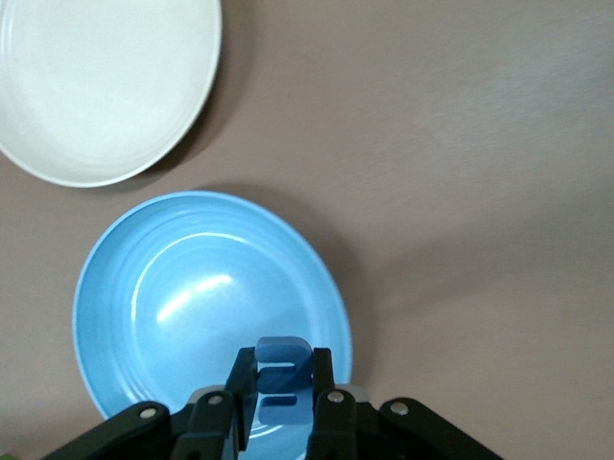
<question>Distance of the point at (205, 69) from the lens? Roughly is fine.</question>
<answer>10 in</answer>
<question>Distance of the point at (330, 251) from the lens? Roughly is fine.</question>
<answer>10 in</answer>
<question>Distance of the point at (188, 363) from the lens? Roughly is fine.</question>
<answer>11 in</answer>
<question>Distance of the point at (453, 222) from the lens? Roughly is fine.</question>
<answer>9 in</answer>
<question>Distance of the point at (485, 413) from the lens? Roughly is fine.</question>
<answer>9 in</answer>
